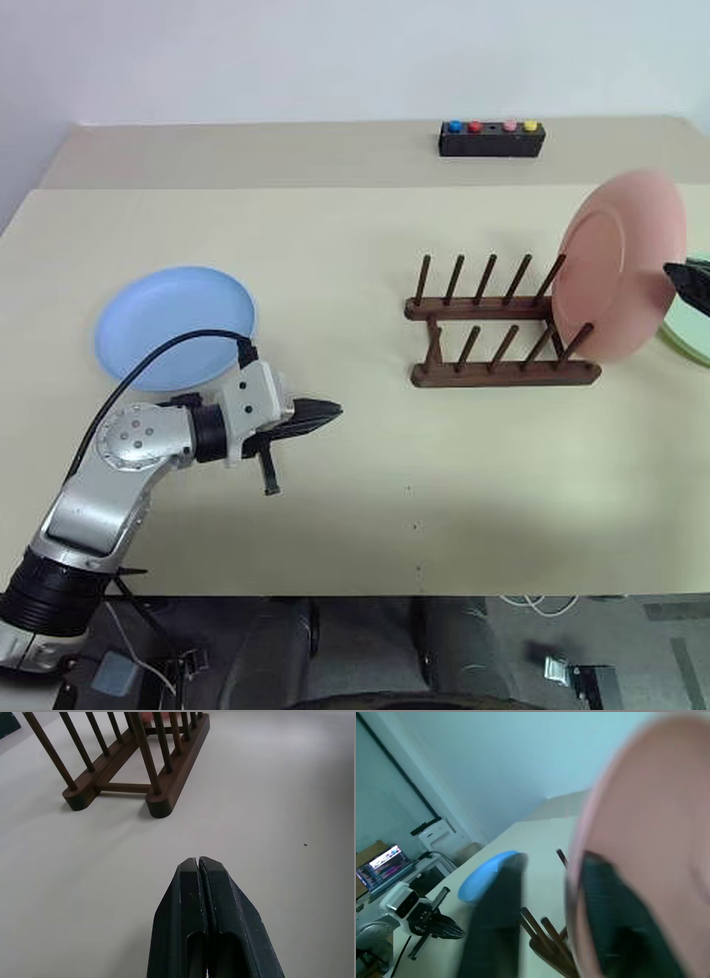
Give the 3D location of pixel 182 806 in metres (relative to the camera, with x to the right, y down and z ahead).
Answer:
(0.005, -0.039, 0.216)

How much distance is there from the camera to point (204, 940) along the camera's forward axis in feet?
0.198

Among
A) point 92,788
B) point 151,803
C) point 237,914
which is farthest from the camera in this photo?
point 92,788

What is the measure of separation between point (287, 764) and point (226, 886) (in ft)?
0.718

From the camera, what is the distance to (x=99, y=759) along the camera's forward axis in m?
0.275

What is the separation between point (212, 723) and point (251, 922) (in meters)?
0.353

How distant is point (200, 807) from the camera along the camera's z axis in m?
0.211

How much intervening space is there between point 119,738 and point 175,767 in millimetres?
120

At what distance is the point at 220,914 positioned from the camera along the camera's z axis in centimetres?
6.2

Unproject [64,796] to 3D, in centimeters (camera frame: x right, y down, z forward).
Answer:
(-11.9, -5.3, 23.0)

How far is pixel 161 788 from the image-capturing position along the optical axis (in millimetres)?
203

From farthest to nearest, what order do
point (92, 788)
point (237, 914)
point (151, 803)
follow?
1. point (92, 788)
2. point (151, 803)
3. point (237, 914)

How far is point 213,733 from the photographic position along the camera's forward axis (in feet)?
1.039

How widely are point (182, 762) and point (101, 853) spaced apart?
12.9cm

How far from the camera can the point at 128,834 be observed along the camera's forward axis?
7.90 inches

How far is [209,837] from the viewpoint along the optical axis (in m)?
0.182

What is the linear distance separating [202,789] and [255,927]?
188mm

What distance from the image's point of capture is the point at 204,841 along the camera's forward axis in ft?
0.590

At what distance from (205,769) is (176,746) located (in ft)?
0.136

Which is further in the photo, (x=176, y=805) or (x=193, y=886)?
(x=176, y=805)

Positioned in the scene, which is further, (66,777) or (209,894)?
(66,777)

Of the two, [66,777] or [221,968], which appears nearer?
[221,968]

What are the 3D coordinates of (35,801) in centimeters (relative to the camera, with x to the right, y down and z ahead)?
(-17.6, -5.6, 27.0)
